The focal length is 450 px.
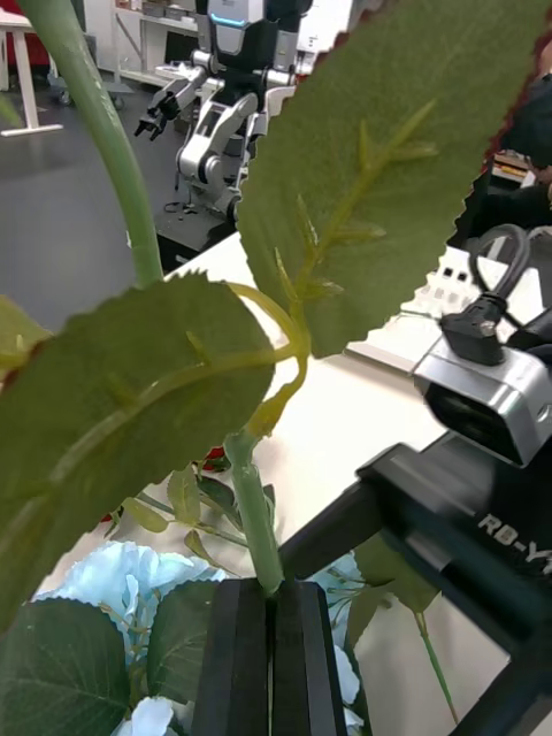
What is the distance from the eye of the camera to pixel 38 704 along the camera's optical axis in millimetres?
245

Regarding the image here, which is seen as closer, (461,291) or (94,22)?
(461,291)

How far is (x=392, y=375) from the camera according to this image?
0.647m

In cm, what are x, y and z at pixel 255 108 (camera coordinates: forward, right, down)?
(202.3, -7.9, -117.6)

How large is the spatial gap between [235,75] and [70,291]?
1.209 m

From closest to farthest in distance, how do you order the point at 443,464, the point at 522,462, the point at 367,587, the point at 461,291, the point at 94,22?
the point at 522,462
the point at 443,464
the point at 367,587
the point at 461,291
the point at 94,22

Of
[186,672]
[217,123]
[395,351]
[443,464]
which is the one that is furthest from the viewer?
[217,123]

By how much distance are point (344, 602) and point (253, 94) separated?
2.146 metres

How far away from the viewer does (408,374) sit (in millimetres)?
652

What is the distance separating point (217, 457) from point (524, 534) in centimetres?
32.0

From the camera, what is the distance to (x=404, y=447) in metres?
0.222

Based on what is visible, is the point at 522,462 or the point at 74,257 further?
the point at 74,257

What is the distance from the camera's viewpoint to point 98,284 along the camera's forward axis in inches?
85.51

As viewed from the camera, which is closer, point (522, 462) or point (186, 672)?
point (522, 462)

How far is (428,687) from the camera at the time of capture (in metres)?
0.343

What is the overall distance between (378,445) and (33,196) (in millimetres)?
3059

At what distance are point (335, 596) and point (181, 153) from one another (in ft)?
6.923

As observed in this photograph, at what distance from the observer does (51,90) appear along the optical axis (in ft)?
14.596

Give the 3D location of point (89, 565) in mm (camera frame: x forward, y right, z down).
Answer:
(293, -120, 129)

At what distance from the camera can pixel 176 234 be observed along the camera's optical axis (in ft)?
7.487

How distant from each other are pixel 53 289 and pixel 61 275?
13.6cm

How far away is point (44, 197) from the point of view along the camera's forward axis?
2852mm

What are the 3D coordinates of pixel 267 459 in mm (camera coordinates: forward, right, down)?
(494, -7, 100)
